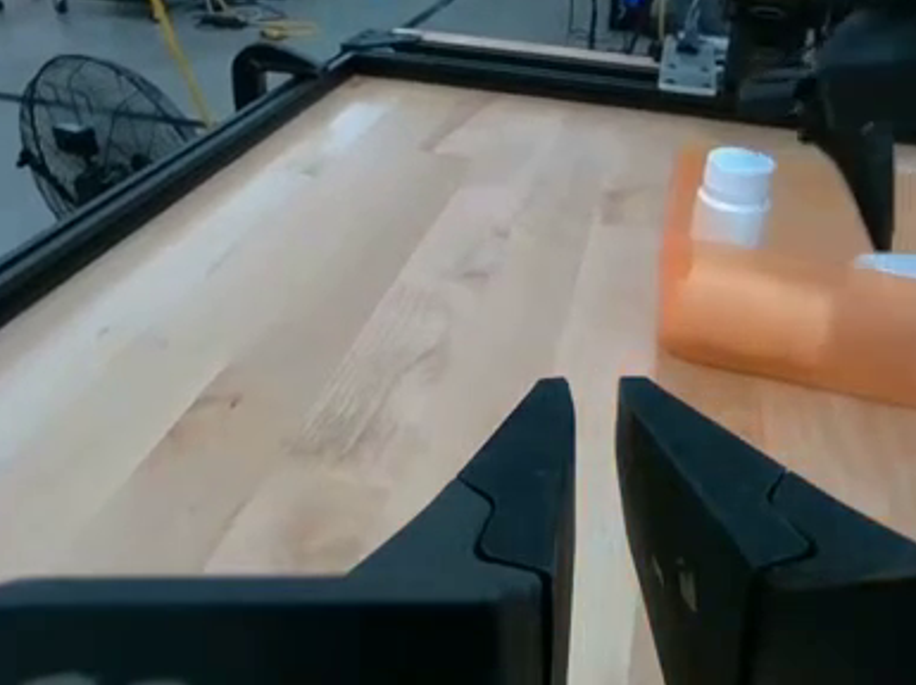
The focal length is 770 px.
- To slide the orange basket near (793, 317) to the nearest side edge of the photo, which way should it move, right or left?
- Right
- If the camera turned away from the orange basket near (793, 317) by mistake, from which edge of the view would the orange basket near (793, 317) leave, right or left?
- Right
